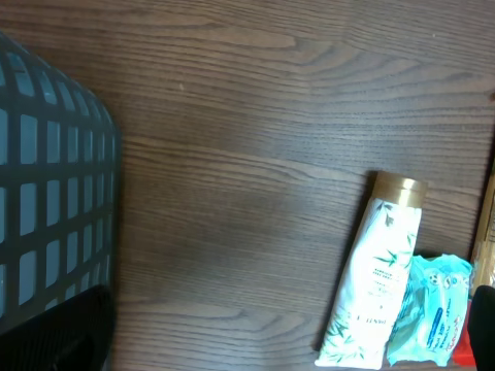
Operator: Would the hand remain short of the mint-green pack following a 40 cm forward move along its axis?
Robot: No.
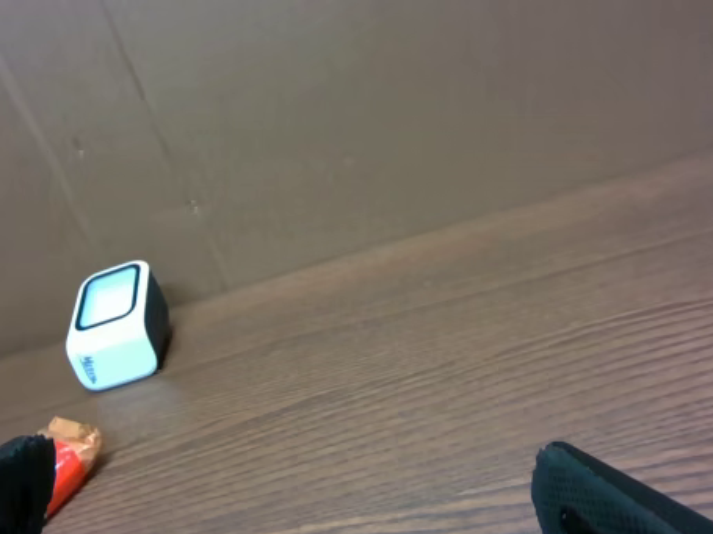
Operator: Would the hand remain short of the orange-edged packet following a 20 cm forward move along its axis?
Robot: Yes.
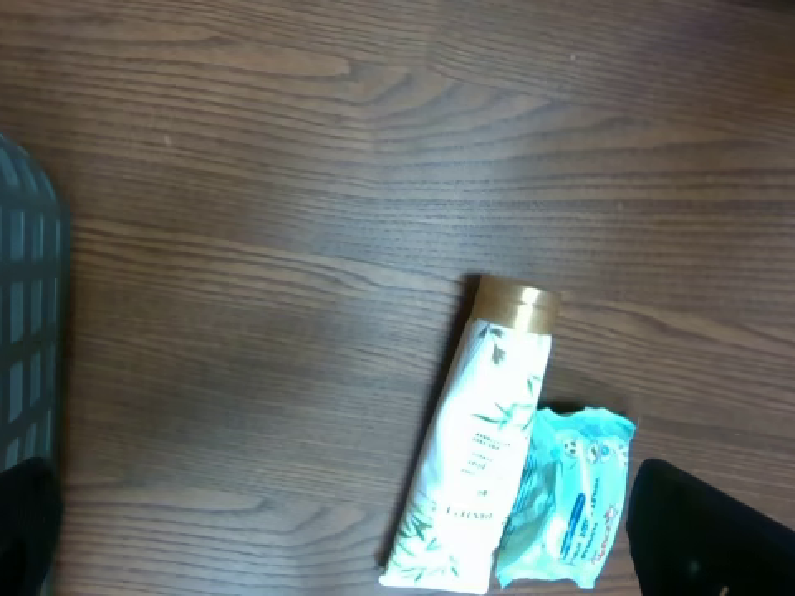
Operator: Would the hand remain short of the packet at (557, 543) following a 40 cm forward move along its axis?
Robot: No.
